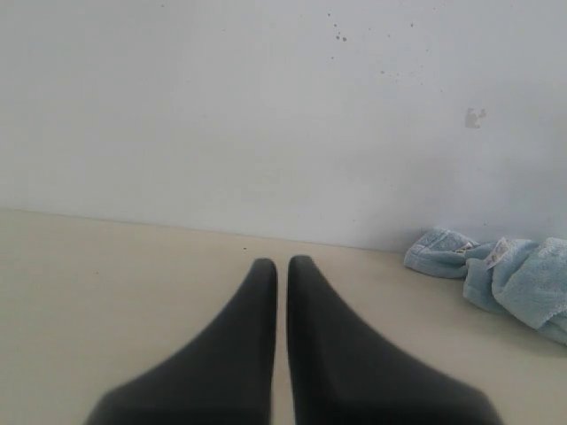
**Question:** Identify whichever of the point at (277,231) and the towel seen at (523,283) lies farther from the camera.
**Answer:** My answer is the point at (277,231).

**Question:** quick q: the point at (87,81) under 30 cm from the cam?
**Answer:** nope

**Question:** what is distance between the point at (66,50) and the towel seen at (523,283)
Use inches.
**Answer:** Straight line: 26.9 in.

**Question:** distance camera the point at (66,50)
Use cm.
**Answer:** The camera is 63.1 cm from the point at (66,50).

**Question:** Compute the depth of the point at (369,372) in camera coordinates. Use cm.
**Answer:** Roughly 6.2 cm.

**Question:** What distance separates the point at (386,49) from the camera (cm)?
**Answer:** Roughly 63.2 cm from the viewpoint.

